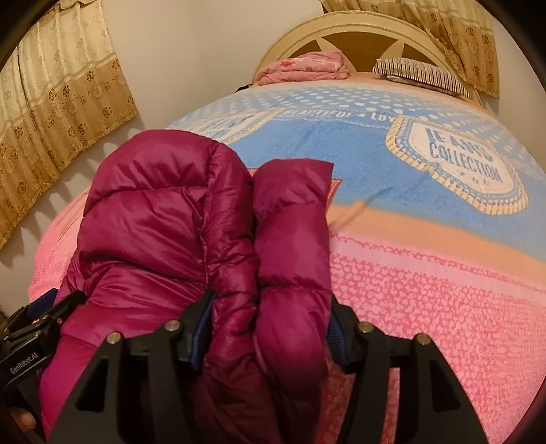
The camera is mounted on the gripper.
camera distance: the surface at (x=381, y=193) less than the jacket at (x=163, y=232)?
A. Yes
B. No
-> B. No
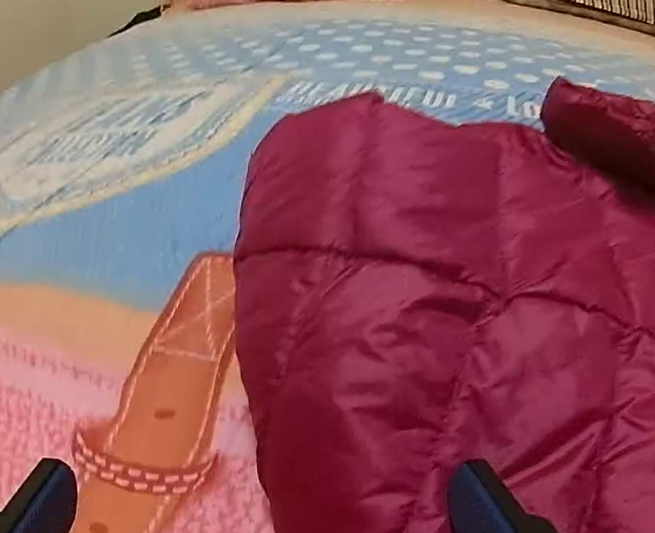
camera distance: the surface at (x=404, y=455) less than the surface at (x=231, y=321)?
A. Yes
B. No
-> A. Yes
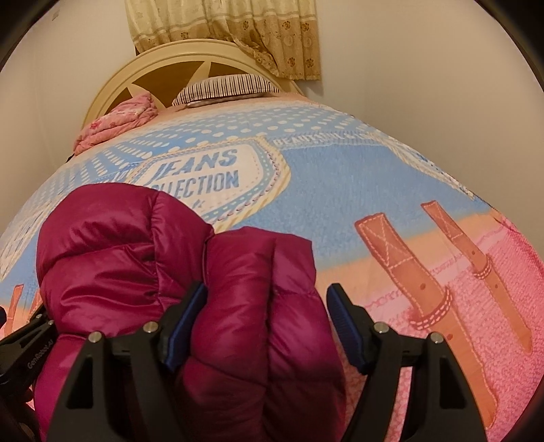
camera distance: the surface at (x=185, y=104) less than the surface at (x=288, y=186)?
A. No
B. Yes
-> A. No
